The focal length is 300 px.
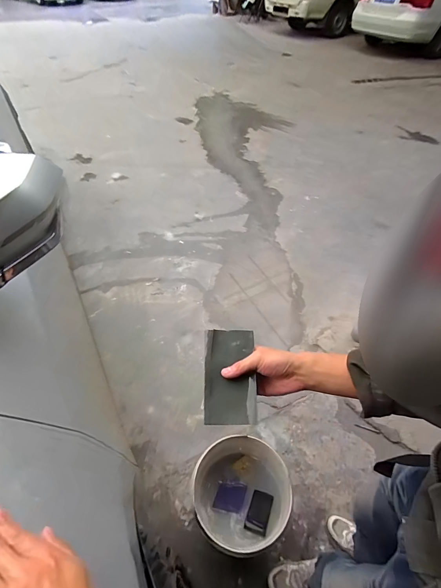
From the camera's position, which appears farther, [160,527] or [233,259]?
[233,259]

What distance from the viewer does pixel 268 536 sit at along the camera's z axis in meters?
0.92

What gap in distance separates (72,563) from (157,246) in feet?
6.64

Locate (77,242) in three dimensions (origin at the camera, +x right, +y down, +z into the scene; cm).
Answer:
(-103.3, -37.2, 216.1)

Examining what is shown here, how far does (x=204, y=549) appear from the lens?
1.13m

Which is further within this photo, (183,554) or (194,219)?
(194,219)

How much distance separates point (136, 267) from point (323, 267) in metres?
1.28

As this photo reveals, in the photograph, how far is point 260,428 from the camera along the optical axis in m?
1.42

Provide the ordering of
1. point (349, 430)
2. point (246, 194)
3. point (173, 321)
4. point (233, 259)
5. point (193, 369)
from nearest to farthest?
point (349, 430)
point (193, 369)
point (173, 321)
point (233, 259)
point (246, 194)

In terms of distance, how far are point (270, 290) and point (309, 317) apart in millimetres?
298

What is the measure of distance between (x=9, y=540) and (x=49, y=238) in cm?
39.2

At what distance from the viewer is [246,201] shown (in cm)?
268.8

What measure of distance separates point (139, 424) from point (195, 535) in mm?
494

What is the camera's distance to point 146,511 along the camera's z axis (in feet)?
3.95

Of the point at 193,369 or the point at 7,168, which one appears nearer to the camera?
the point at 7,168

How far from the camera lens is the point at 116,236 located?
2153 mm

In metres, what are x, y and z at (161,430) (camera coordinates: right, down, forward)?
(-0.279, 0.643, 1.410)

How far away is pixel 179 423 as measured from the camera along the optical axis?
1430 millimetres

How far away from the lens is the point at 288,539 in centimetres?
113.4

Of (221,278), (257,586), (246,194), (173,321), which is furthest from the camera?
(246,194)

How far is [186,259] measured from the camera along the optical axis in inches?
83.66

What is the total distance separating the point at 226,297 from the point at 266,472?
1.04 metres

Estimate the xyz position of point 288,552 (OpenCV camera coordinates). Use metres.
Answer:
(0.251, 0.956, 1.111)
